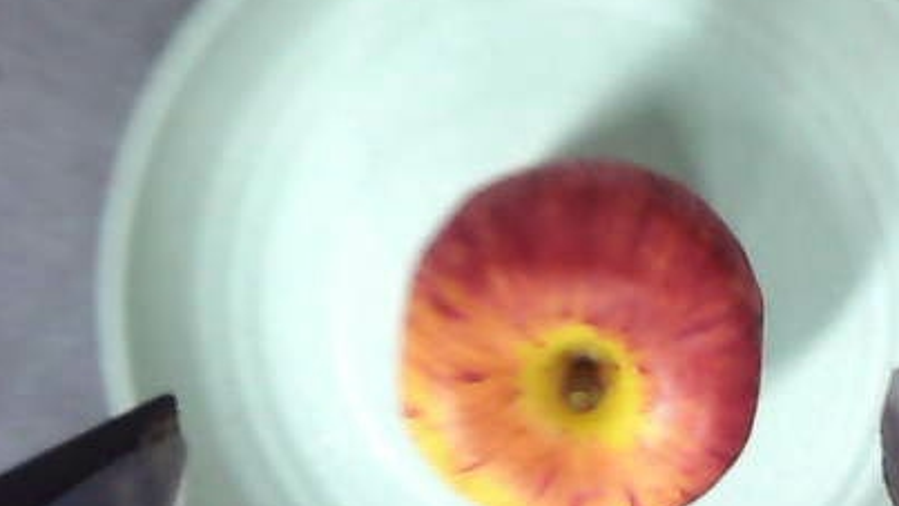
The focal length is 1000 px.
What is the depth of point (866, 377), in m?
0.22
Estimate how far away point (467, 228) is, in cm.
17.3
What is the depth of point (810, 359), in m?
0.23
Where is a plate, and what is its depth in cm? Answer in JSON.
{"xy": [489, 10], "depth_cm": 22.7}
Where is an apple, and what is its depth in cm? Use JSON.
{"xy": [583, 344], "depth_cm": 16.9}
